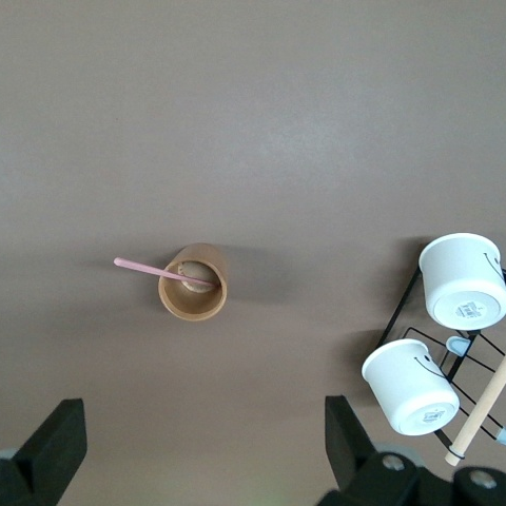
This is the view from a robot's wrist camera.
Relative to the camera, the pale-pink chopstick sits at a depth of 490 mm.
